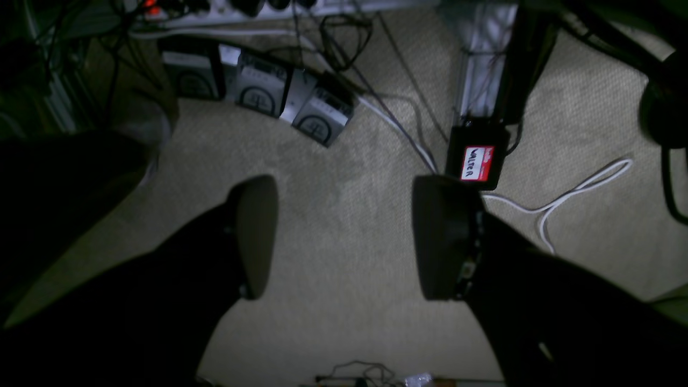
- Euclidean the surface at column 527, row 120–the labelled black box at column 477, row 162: 13.7 cm
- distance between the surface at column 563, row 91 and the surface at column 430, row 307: 57.1 cm
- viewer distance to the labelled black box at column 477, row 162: 47.8 cm
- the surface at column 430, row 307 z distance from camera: 77.7 cm
